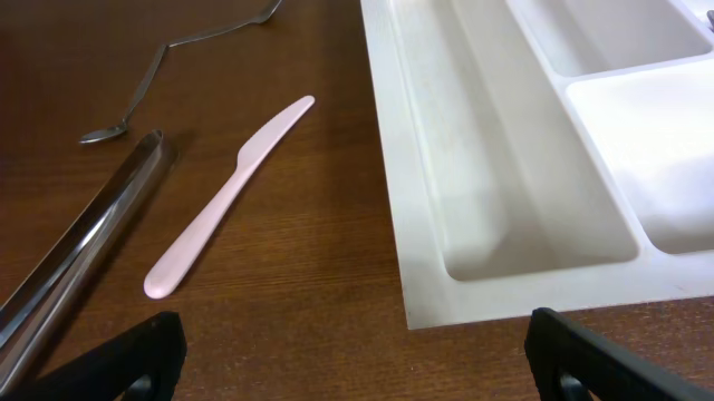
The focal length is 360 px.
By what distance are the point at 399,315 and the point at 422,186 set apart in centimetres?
6.8

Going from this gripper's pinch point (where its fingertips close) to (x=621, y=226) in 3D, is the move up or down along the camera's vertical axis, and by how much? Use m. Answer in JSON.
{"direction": "up", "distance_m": 0.023}

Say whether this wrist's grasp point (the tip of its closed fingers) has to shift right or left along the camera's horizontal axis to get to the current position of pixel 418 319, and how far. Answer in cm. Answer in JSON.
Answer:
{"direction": "right", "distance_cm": 2.5}

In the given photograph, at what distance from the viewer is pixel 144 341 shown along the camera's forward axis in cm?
7.8

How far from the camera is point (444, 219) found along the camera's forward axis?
20.9 centimetres

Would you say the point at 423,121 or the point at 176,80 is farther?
the point at 176,80

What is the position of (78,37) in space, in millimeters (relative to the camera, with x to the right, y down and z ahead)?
(-309, -181, 395)

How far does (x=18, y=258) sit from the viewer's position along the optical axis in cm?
24.7

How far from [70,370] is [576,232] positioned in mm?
197

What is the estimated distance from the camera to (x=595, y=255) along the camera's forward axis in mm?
167

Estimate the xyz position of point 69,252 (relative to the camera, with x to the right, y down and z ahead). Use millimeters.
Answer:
(-172, 30, 213)

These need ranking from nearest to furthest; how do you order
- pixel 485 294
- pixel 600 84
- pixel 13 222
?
1. pixel 485 294
2. pixel 600 84
3. pixel 13 222

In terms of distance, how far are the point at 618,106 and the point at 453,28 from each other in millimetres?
150

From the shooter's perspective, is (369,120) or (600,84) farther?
(369,120)

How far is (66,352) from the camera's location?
0.20 metres

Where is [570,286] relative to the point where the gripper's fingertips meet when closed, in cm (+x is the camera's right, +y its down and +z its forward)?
(8.5, 0.0, 4.7)

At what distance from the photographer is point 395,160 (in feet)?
0.59

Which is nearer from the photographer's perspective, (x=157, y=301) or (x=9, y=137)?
(x=157, y=301)

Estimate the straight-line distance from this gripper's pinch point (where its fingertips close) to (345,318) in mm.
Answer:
100

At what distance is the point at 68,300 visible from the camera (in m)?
0.21

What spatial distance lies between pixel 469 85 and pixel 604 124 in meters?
0.09

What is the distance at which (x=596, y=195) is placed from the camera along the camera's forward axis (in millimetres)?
164

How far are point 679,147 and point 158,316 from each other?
0.28 meters

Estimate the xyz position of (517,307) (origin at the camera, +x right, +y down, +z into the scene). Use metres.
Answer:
(0.062, 0.042, 0.142)

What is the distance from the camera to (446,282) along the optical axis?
0.15 metres

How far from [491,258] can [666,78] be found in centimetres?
12.6

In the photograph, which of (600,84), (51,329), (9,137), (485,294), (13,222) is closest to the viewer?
(485,294)
